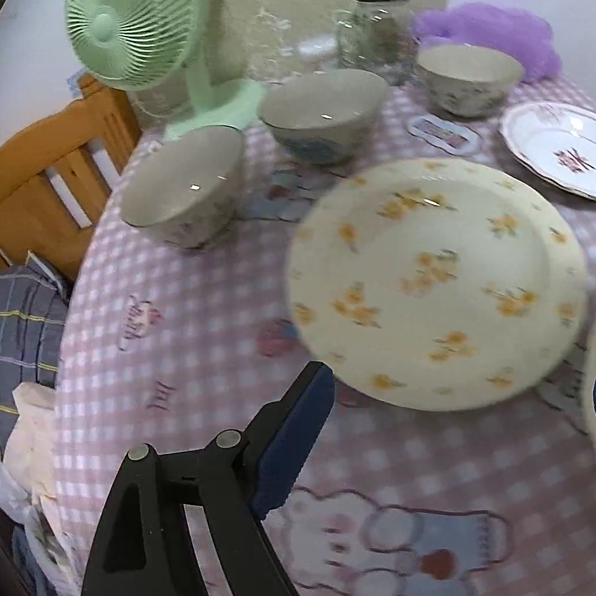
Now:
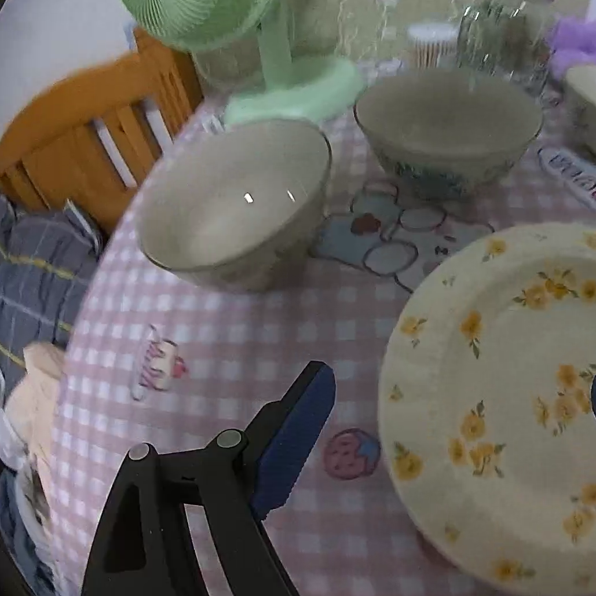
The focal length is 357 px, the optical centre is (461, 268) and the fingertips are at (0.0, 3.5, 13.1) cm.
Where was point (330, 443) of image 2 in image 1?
[261, 332]
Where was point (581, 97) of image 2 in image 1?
[425, 69]
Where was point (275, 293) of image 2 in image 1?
[219, 249]
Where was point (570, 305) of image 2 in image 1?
[421, 212]
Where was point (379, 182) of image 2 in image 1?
[285, 164]
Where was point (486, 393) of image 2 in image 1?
[363, 275]
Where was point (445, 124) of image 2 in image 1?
[326, 112]
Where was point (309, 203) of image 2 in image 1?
[230, 173]
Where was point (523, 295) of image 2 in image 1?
[383, 209]
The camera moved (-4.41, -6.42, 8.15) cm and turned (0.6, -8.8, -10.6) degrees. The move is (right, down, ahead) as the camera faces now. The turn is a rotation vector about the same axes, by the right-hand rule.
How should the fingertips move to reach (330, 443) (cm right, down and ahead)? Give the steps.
In image 1: (261, 332)
Lens distortion: too large to triangulate
Estimated depth ≈ 15.8 cm
Right of the camera ≈ -6.7 cm
Down from the camera ≈ 8.9 cm
From the fingertips = (right, down, depth) - fingertips = (-6.7, 8.9, 15.8) - (0.0, 3.5, 13.1) = (-6.7, 5.4, 2.7) cm
Between the fingers? no
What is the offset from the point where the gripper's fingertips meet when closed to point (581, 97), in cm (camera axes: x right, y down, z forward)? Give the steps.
In image 1: (425, 69)
Lens distortion: too large to triangulate
Estimated depth ≈ 25.3 cm
Right of the camera ≈ 9.7 cm
Down from the camera ≈ -13.8 cm
From the fingertips = (right, down, depth) - fingertips = (9.7, -13.8, 25.3) - (0.0, 3.5, 13.1) = (9.7, -17.3, 12.2) cm
Between the fingers? no
